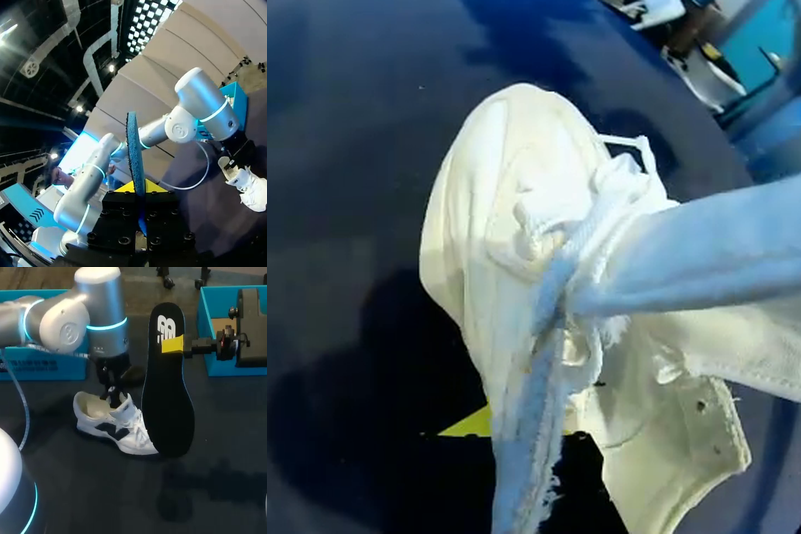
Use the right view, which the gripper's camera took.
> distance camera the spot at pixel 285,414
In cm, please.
Somewhere near 11.9 centimeters.
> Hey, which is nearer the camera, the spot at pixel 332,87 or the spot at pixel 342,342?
The nearer one is the spot at pixel 342,342.
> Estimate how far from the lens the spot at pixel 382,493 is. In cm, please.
Looks like 12.6 centimeters.
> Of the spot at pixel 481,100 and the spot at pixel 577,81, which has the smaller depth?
The nearer one is the spot at pixel 481,100.
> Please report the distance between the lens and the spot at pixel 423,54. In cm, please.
Estimated at 22.6 centimeters.
